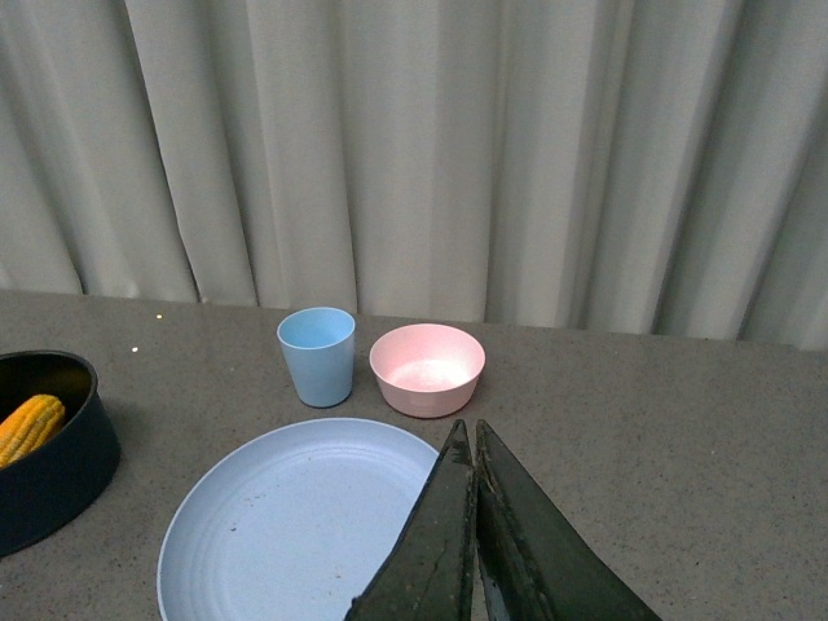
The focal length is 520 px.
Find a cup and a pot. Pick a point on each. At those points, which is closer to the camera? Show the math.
Cup: pixel (317, 356), depth: about 48.7 cm
Pot: pixel (45, 453), depth: about 38.0 cm
Compare the depths: 38.0 < 48.7
Closer: pot
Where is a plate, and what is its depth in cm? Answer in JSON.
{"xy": [291, 519], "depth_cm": 41.3}
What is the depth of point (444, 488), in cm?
7.9
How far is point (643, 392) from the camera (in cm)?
55.3
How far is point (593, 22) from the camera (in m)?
0.495
